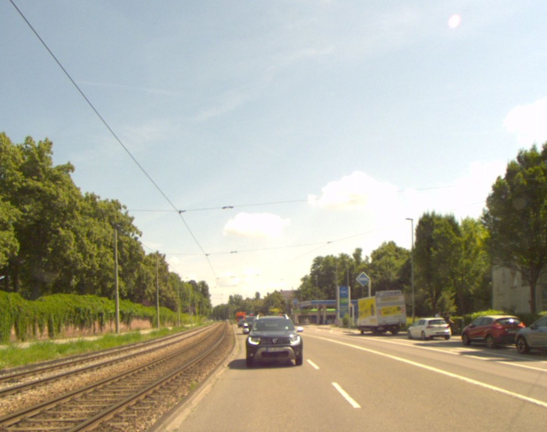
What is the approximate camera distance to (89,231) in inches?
1552

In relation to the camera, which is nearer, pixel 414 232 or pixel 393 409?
pixel 393 409

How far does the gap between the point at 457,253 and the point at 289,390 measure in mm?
28897

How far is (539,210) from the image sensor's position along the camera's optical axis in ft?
87.1

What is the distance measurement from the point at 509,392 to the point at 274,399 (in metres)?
4.71

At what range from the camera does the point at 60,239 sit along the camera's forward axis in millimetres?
36976

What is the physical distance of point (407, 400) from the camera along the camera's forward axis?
8328mm

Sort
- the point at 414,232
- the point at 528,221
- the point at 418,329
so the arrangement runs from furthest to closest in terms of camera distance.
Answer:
the point at 414,232 → the point at 418,329 → the point at 528,221

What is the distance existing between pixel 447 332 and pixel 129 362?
2031 cm

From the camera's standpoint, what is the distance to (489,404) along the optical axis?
25.6 ft

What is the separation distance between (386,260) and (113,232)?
137ft

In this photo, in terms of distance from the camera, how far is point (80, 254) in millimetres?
37215

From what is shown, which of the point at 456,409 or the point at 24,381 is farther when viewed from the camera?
the point at 24,381

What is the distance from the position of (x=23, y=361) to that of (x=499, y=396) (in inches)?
591

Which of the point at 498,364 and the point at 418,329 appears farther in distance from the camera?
the point at 418,329

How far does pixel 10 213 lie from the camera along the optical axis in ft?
103

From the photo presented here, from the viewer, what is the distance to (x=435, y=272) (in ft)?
120

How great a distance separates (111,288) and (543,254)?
43.2 m

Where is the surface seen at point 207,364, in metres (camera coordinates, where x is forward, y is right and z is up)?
(16.60, -2.41, -5.37)

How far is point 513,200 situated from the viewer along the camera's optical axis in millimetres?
26587

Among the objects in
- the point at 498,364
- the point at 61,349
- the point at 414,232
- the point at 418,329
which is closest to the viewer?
the point at 498,364

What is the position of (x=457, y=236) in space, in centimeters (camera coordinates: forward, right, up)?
(3607, 1391, -171)

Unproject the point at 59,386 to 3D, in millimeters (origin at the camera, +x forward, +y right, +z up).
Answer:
(11760, -5545, -4380)
